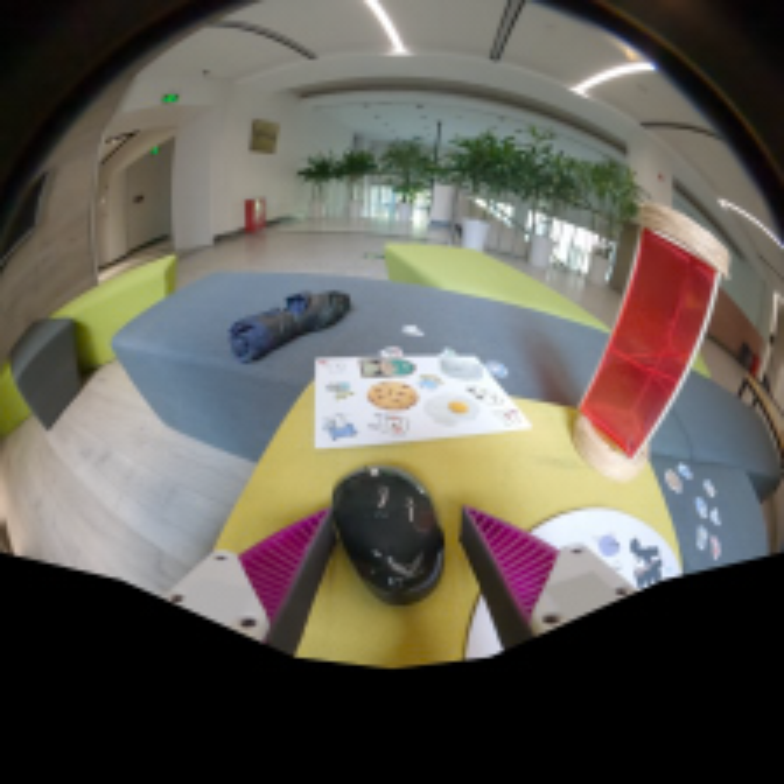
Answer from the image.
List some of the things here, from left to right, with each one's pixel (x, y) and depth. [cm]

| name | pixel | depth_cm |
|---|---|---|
| blue-gray bench | [176, 351] | 46.4 |
| folded blue umbrella | [250, 337] | 41.4 |
| red fire extinguisher box | [253, 208] | 392.2 |
| green potted plant | [320, 169] | 477.0 |
| green potted plant | [355, 166] | 468.7 |
| green potted plant | [407, 169] | 469.1 |
| white sticker sheet | [432, 397] | 32.1 |
| lime green bench | [463, 271] | 95.6 |
| green potted plant | [484, 166] | 271.0 |
| green potted plant | [544, 169] | 265.7 |
| green potted plant | [565, 173] | 260.9 |
| white round plate | [593, 526] | 19.3 |

